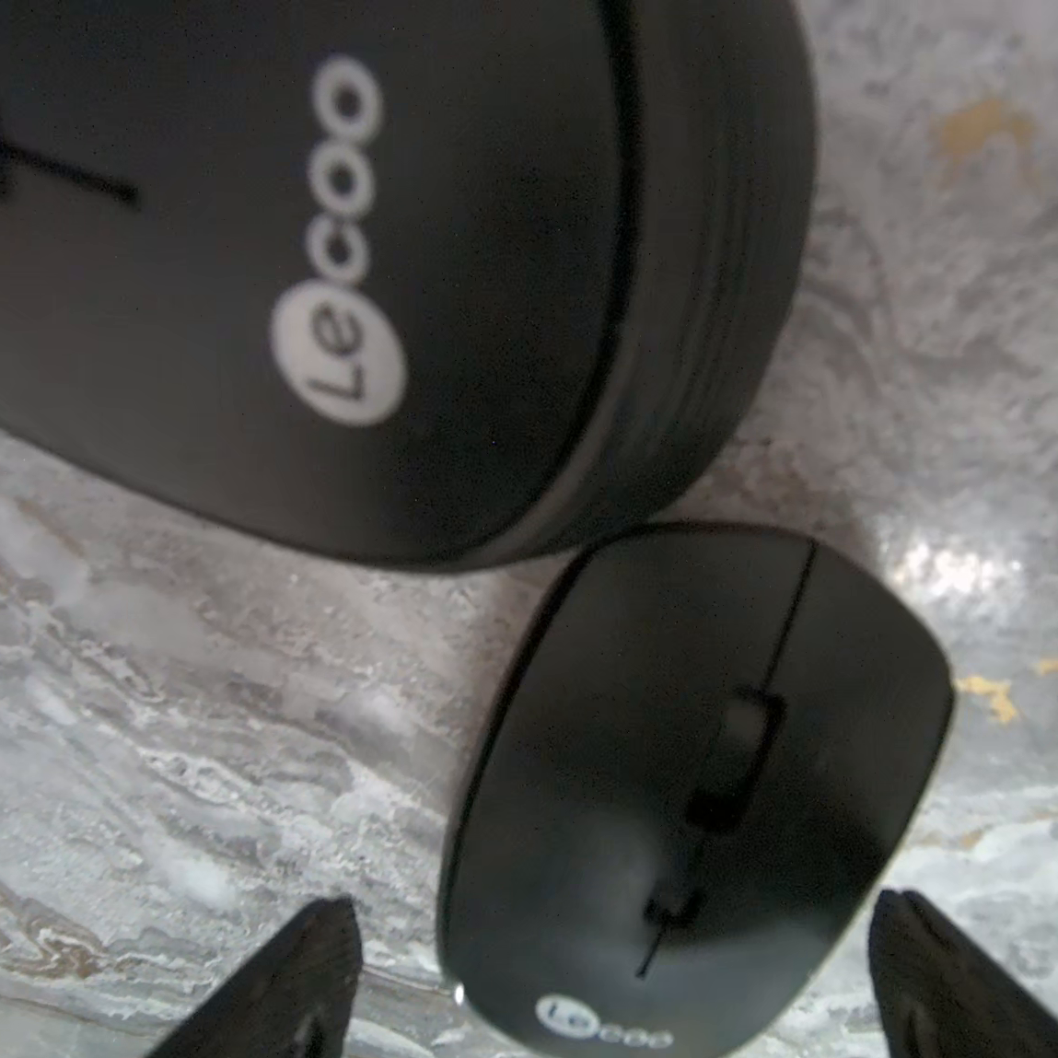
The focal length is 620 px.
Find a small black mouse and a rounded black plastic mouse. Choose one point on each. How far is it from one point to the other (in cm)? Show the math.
Small black mouse: pixel (712, 746), depth ≈ 7.1 cm
Rounded black plastic mouse: pixel (367, 270), depth ≈ 3.9 cm
Gap across the image ≈ 4.6 cm
Depth gap = 7.1 − 3.9 = 3.2 cm
Straight-line distance = √(gap across the image² + depth gap²) = √(4.6² + 3.2²) = 5.6 cm
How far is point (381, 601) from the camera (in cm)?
9.1
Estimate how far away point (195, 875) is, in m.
0.131
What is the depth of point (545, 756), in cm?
7.4
